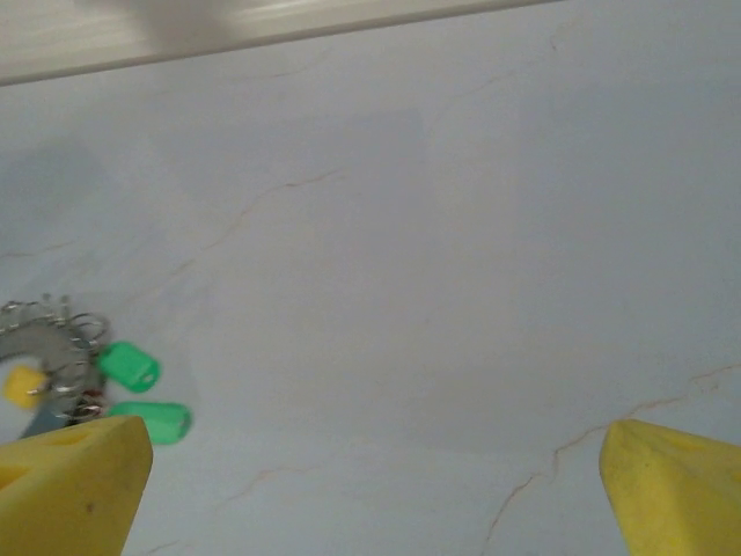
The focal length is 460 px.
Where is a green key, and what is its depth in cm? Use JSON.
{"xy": [124, 364], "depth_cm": 27.7}
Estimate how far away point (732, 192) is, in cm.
26.5
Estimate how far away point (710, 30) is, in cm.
35.7
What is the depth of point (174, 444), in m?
0.24
